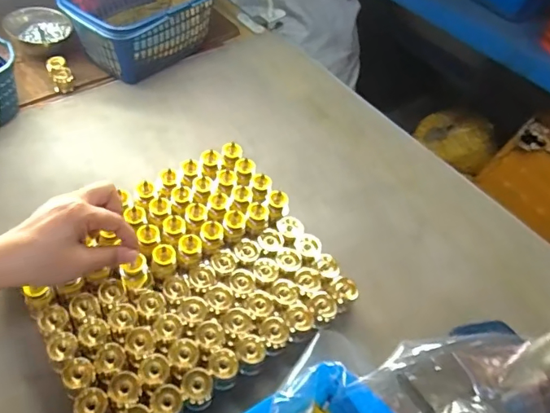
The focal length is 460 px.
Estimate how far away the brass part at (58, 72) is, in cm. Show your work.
Opposite edges: (53, 56), (68, 93)
Actual size ≈ 6.7 cm
Apparent size = √((68 - 53)² + (93 - 56)²) = 40 px
Distance = focal length · actual size / apparent size = 460 · 6.7 / 40 = 77.0 cm
